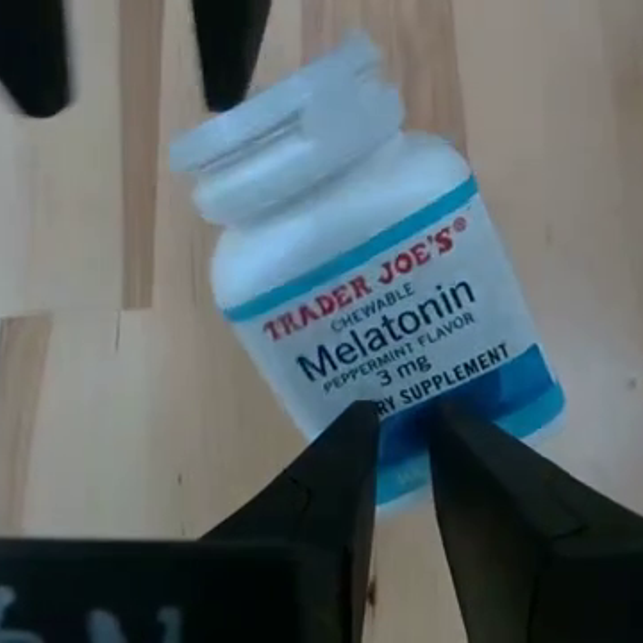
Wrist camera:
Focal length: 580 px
Prompt: Tell me if the tool tip is pointed at the white bottle with no more than 4.9 cm of miss. True or false?
Response: true

